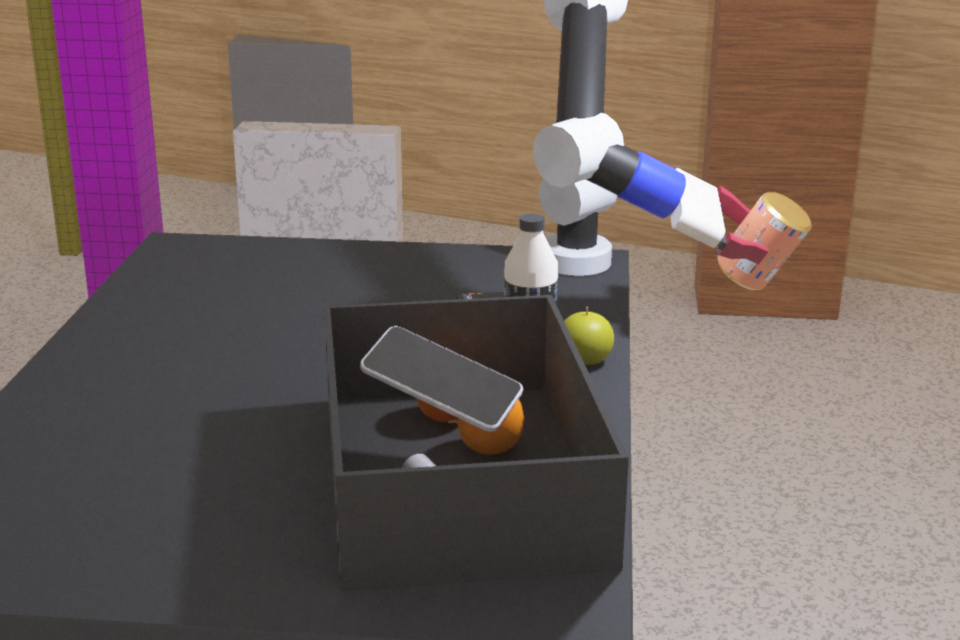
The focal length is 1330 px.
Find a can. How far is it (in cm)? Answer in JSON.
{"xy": [770, 232], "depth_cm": 167.1}
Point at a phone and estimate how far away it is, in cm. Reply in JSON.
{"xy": [442, 378], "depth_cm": 138.9}
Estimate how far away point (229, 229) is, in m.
4.482
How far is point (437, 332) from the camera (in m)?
1.525
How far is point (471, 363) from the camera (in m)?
1.413
